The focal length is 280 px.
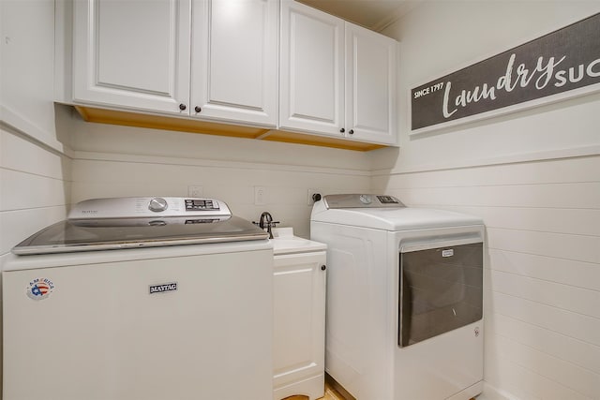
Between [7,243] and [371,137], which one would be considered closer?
[7,243]

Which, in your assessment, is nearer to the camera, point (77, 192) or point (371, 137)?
point (77, 192)

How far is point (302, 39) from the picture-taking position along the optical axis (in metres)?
1.70

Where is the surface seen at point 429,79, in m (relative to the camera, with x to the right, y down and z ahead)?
(0.89, -0.83, 1.92)

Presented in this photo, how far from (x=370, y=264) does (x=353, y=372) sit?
0.62m

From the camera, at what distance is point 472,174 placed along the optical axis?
66.2 inches

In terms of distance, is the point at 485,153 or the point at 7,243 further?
the point at 485,153

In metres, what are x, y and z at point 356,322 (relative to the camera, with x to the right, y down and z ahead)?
(0.30, 0.66, 1.49)

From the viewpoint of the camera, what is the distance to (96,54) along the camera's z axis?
1.22 metres

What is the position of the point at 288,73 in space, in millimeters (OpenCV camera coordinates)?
(-70, -752, 1662)

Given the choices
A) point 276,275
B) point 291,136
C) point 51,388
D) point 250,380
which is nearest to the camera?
point 51,388

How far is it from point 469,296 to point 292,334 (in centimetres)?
99

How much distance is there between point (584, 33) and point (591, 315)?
1.26 meters

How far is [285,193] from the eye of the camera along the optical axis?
2043 millimetres

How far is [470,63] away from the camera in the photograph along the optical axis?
1688mm

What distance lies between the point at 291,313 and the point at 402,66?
193 cm

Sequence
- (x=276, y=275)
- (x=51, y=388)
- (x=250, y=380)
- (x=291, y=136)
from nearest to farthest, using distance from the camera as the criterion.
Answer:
(x=51, y=388)
(x=250, y=380)
(x=276, y=275)
(x=291, y=136)

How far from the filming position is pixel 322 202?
1853mm

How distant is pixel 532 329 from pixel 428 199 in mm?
892

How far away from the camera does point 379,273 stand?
1.36 m

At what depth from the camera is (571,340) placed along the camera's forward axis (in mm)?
1295

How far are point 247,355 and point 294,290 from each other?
45 centimetres

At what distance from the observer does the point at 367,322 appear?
143 cm
